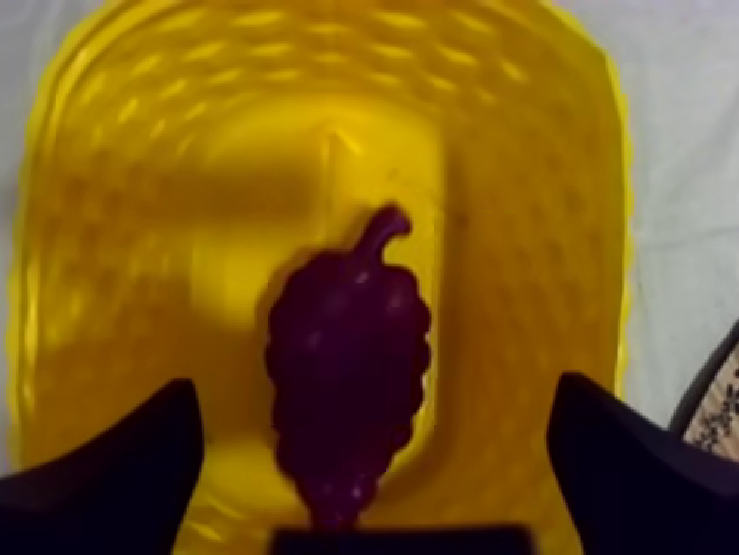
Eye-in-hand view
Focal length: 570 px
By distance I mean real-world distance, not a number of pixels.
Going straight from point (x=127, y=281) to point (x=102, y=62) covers 0.09 metres.
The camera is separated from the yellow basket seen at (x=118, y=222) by 0.22 metres.
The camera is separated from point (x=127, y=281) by 0.22 metres.
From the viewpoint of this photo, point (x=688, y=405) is 0.26 metres away.
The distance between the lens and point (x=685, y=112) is 0.27 metres.
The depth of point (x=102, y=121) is 0.19 metres.
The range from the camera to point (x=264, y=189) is 0.27 metres.
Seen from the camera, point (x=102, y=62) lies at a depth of 0.18 metres.
